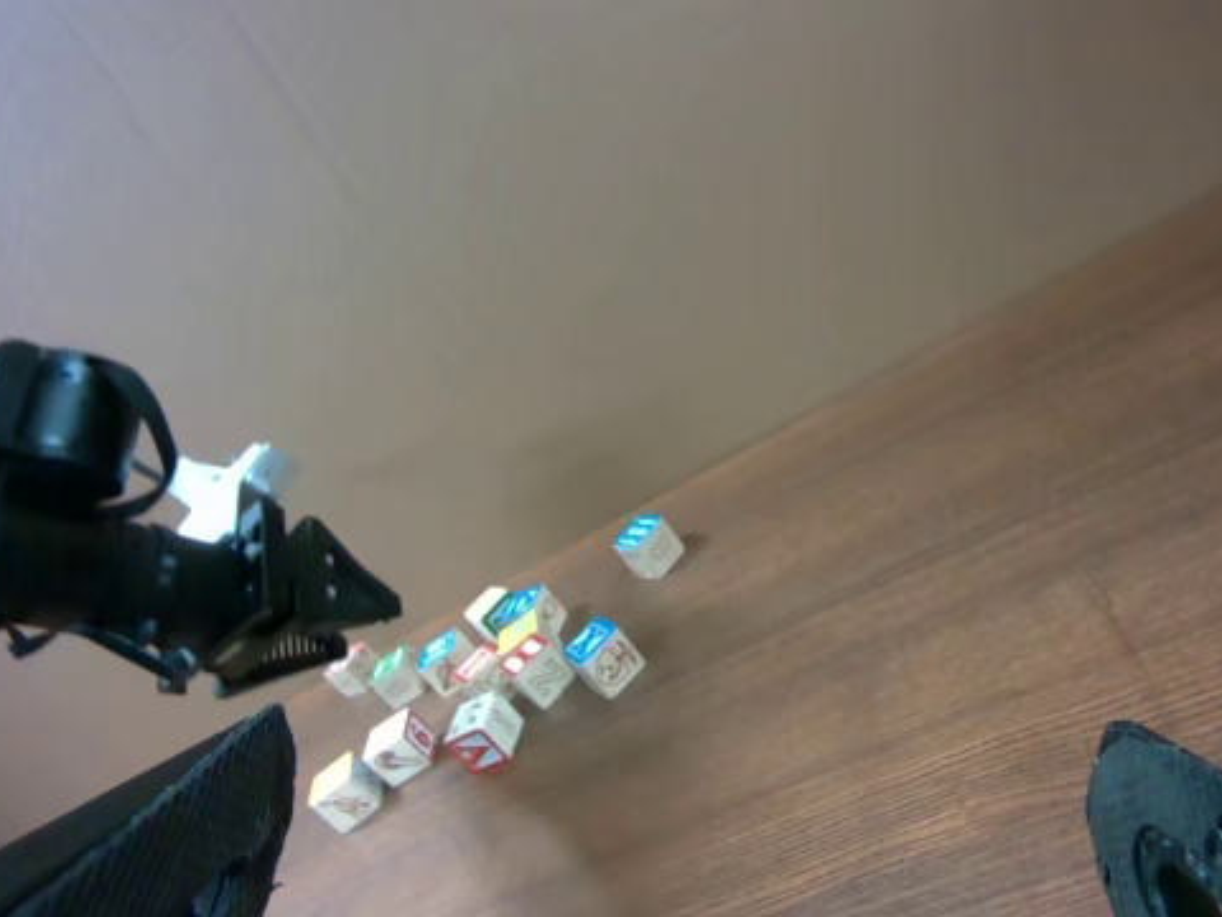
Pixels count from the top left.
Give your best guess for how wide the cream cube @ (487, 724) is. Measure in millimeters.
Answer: My estimate is 38 mm.
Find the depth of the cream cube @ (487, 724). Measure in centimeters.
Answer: Close to 46.7 cm.
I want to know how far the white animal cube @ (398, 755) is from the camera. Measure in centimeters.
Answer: Somewhere near 51.3 cm.
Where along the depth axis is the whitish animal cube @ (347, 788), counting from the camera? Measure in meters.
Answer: Approximately 0.505 m.
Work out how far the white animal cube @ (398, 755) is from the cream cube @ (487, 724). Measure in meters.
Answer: Approximately 0.088 m.
